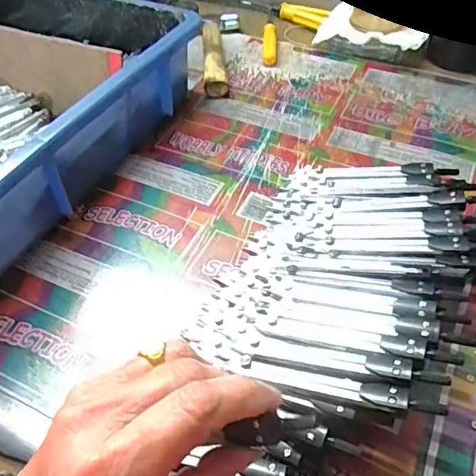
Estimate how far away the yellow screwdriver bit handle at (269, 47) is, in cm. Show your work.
Edges: (269, 22), (269, 66)
Physical size: about 5.0 cm
Size in the image = 66 - 22 = 44 px
Focal length: about 490 px
Depth = focal length * physical size / size in the image = 490 * 5.0 / 44 = 55.7 cm
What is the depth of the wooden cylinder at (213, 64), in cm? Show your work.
Edges: (210, 20), (217, 98)
Physical size: about 8.4 cm
Size in the image = sqrt((217 - 210)^2 + (98 - 20)^2) = 78 px
Depth = focal length * physical size / size in the image = 490 * 8.4 / 78 = 52.8 cm
